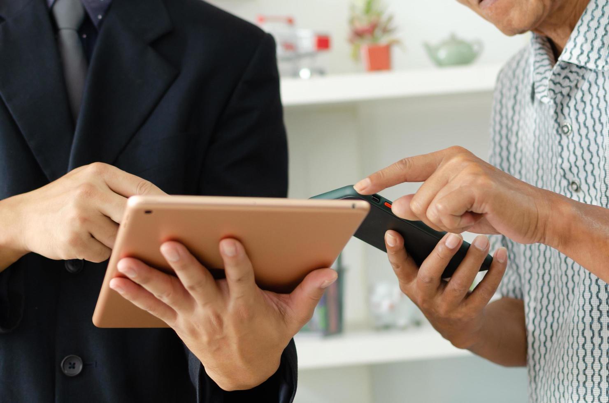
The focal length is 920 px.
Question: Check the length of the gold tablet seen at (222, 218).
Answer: roughly 22.9 centimeters

